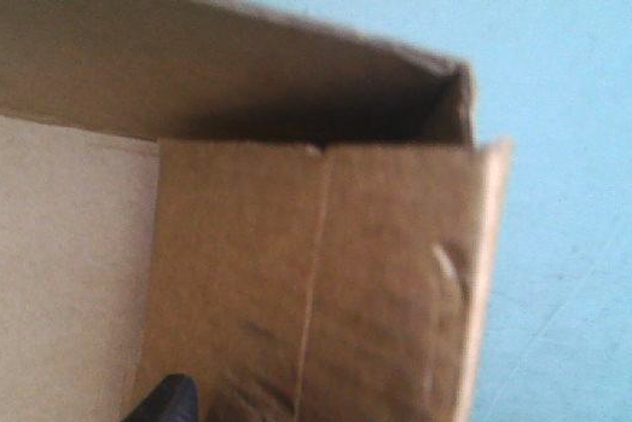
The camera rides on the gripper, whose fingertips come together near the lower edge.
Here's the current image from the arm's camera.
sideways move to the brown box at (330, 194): right by 6 millimetres
